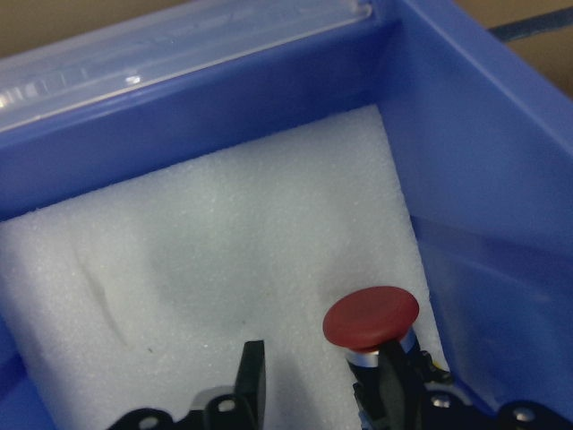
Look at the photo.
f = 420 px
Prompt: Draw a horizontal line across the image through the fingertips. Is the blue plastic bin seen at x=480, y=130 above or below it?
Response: Above

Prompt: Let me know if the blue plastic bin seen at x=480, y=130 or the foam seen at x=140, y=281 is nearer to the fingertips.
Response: The foam

